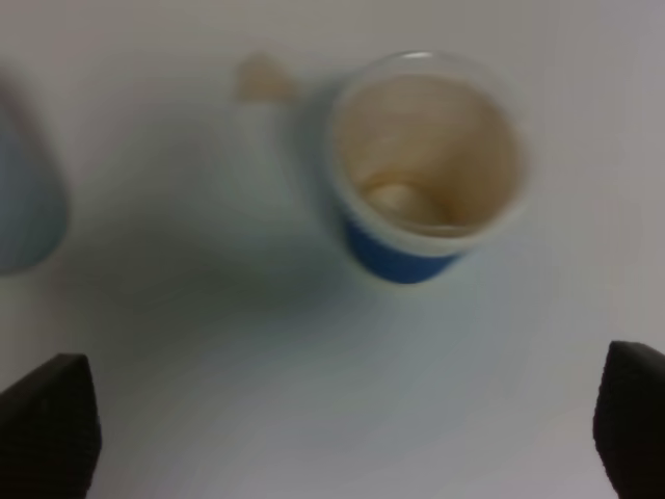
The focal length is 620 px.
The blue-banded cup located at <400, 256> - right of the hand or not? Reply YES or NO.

YES

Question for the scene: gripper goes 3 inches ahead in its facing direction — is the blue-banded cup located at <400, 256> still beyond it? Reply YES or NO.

YES

